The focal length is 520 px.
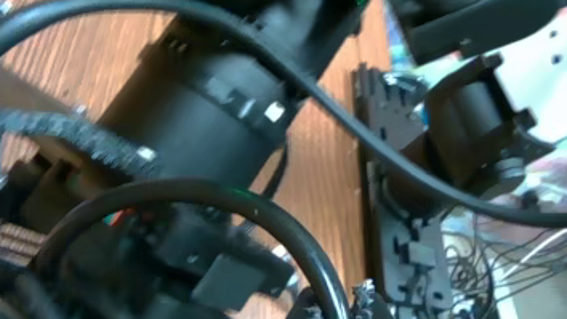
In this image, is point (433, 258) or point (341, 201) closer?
point (433, 258)

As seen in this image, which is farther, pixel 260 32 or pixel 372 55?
pixel 372 55

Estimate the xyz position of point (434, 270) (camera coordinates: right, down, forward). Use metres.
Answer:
(0.123, 0.089, 0.415)

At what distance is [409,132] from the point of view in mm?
499

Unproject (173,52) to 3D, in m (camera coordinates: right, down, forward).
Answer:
(-0.035, -0.035, 0.172)

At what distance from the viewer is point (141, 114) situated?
0.554 feet

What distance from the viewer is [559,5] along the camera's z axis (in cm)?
16.1

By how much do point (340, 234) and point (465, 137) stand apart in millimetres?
140

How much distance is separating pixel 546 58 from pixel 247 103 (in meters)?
0.23

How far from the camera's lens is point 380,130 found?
48.2 cm

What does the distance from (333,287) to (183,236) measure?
64 mm

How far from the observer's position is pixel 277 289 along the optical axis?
0.583ft

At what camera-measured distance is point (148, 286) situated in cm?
14.7

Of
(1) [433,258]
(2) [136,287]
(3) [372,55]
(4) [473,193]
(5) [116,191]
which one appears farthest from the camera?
(3) [372,55]

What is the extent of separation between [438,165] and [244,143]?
242mm

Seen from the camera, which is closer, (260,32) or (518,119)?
(260,32)

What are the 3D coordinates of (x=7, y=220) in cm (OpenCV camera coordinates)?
(-9.0, 2.0, 18.4)

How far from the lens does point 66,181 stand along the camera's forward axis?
0.16 metres

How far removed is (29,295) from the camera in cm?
14.0

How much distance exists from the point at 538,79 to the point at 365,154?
19.2cm

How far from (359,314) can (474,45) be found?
0.12m

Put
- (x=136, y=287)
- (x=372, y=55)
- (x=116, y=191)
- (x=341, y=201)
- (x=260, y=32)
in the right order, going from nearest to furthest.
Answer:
(x=116, y=191), (x=136, y=287), (x=260, y=32), (x=341, y=201), (x=372, y=55)

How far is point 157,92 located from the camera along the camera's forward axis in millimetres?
170
